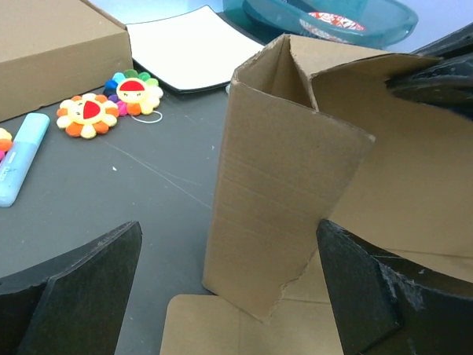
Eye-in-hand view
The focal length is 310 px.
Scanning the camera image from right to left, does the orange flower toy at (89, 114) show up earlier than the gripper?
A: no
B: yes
A
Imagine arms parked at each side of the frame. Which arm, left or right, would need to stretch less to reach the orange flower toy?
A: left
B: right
A
